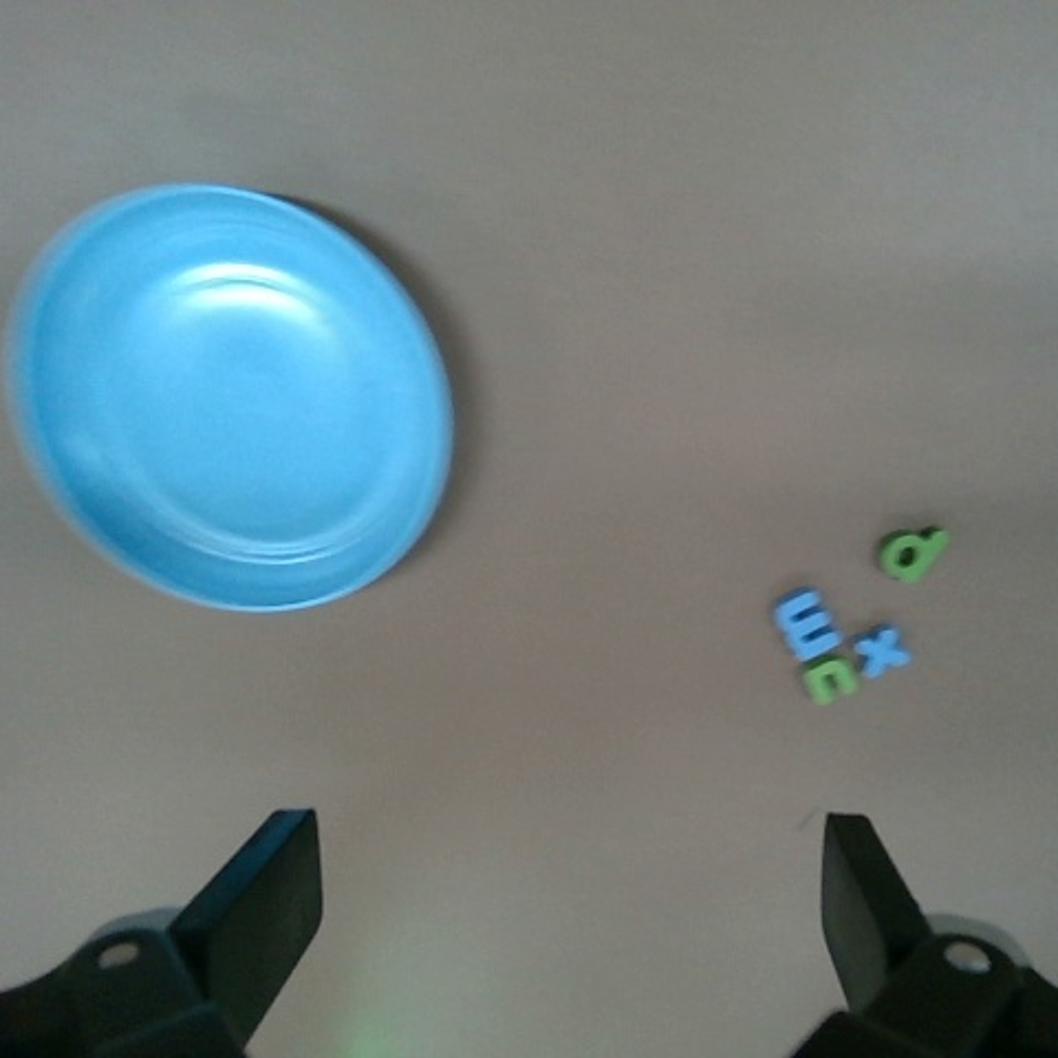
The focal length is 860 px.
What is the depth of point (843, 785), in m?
0.500
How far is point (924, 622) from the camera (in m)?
0.465
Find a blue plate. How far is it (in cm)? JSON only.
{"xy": [232, 397], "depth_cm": 41.3}
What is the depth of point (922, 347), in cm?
41.4
